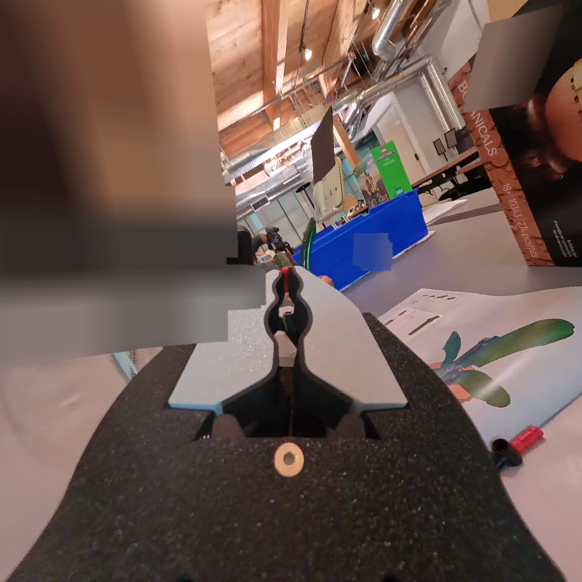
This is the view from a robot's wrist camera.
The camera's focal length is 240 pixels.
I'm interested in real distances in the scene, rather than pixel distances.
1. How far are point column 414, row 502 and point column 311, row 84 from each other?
It comes to 554 cm.
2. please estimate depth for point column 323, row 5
Close to 321 cm.
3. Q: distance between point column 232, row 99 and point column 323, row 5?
I get 171 cm.
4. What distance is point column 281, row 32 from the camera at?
Somewhere near 286 cm.
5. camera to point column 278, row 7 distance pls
Depth: 259 cm.
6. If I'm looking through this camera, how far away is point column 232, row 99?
Looks like 396 cm.
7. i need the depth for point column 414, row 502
Point column 414, row 502 sits about 4 cm away.
